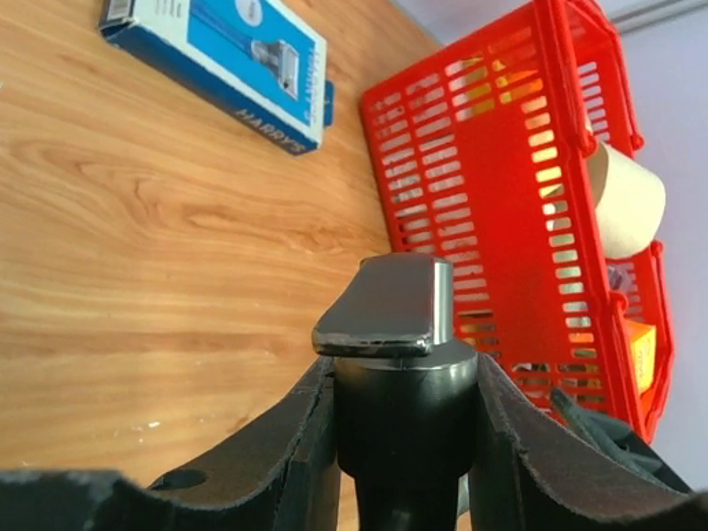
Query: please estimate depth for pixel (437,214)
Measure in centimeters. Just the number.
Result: 62.3
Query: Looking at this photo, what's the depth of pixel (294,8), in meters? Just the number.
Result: 0.600
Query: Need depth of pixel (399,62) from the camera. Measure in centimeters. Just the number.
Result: 77.1
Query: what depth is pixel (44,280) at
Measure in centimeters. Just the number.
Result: 35.7
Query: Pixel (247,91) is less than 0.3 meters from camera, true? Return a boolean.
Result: False
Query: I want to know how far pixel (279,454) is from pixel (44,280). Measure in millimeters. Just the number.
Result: 320
